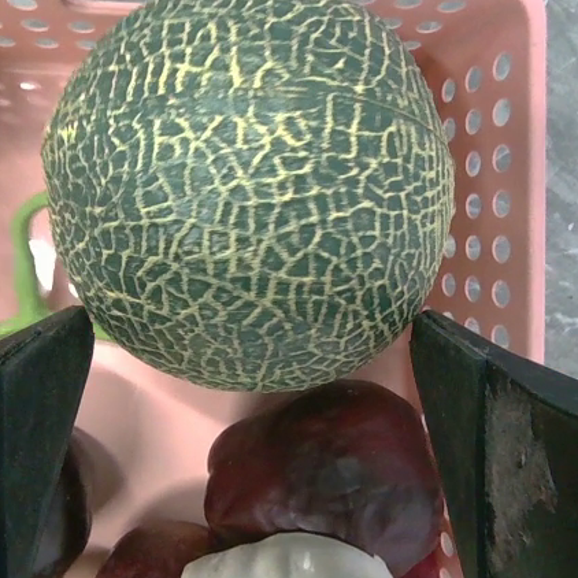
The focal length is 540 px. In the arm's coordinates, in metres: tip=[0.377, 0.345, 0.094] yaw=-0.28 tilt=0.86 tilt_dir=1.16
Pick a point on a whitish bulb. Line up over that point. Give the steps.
Whitish bulb: at (285, 559)
Where the gripper would land: (259, 314)
Gap right in the image ≈ 0.010 m
Gap up in the image ≈ -0.078 m
Image right, in the arm's axes = (cos(yaw), sin(yaw)) = (cos(-0.28), sin(-0.28)) = (0.961, -0.276)
Image up, in the arm's axes = (-sin(yaw), cos(yaw)) = (0.276, 0.961)
Move = gap right · image right + gap up · image up = 0.010 · (0.961, -0.276) + (-0.078) · (0.276, 0.961) = (-0.012, -0.078) m
Target = tip + move = (0.377, 0.345) + (-0.012, -0.078) = (0.365, 0.267) m
Length of the move = √((-0.012)² + (-0.078)²) = 0.079 m
Already lined up (within 0.02 m)? 0.079 ≥ 0.02, so no
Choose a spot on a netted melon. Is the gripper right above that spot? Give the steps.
Netted melon: at (249, 176)
Where the gripper would land: (259, 314)
Gap right in the image ≈ -0.007 m
Gap up in the image ≈ 0.034 m
Image right, in the arm's axes = (cos(yaw), sin(yaw)) = (cos(-0.28), sin(-0.28)) = (0.961, -0.276)
Image up, in the arm's axes = (-sin(yaw), cos(yaw)) = (0.276, 0.961)
Move = gap right · image right + gap up · image up = -0.007 · (0.961, -0.276) + 0.034 · (0.276, 0.961) = (0.003, 0.035) m
Target = tip + move = (0.377, 0.345) + (0.003, 0.035) = (0.380, 0.380) m
Length of the move = √(0.003² + 0.035²) = 0.035 m
Lined up (within 0.02 m)? 0.035 ≥ 0.02, so no
